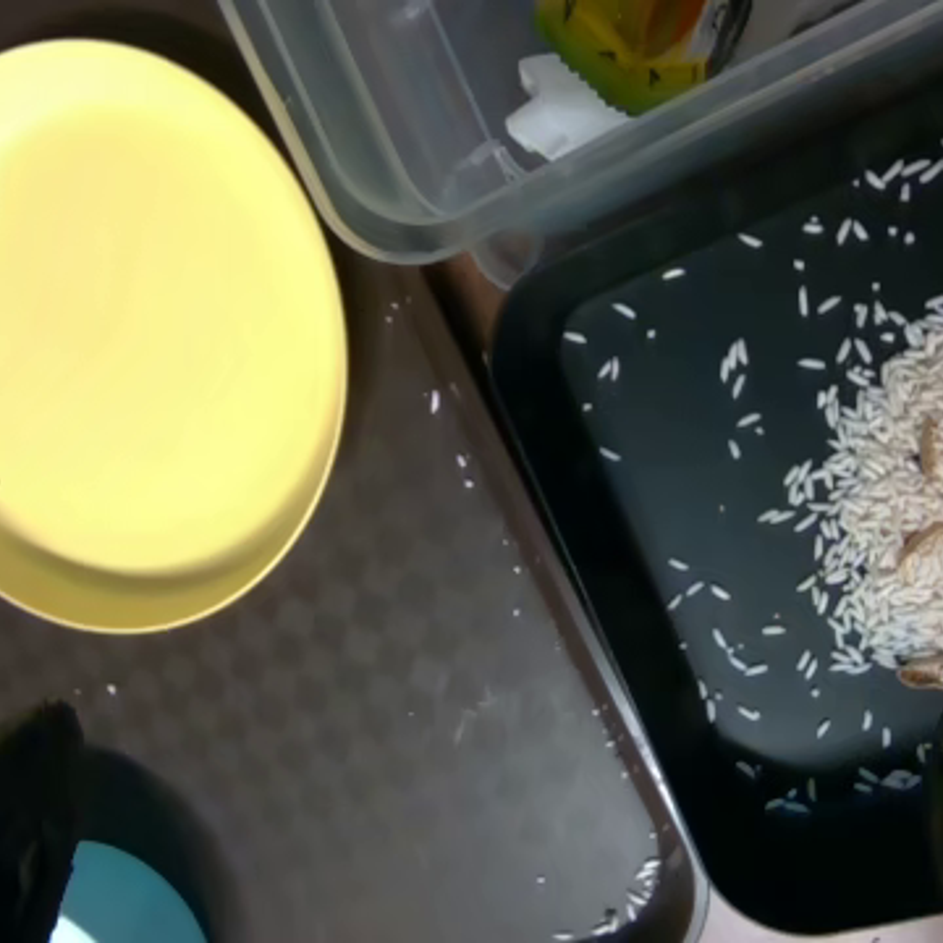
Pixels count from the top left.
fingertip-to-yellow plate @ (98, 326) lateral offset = left 5.3 inches
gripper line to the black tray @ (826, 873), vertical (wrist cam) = down 5.5 inches
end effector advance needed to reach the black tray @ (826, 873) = 4.1 inches
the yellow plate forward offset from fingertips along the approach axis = 8.1 inches
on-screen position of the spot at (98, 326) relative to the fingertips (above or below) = above
